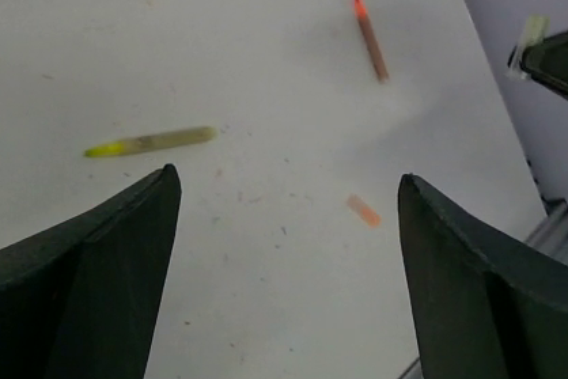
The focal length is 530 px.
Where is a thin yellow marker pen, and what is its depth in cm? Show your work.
Location: (192, 136)
Endpoints: (84, 153), (216, 133)
Span in pixels = √((216 − 84)² + (153 − 133)²) = 134 px
Physical span ≈ 10.7 cm
Depth = focal length × physical span / span in pixels = 530 × 10.7 / 134 = 42.3 cm
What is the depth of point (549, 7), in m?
0.76
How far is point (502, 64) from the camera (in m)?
0.83
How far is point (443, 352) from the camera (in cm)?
10.0
